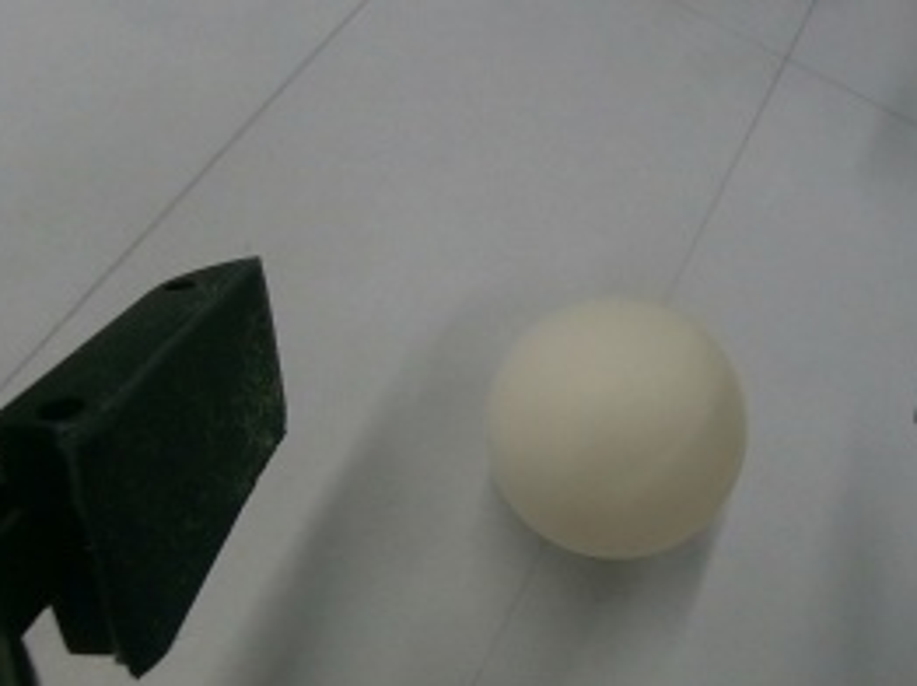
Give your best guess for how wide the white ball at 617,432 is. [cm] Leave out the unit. 3.7
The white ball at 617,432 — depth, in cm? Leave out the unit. 10.2
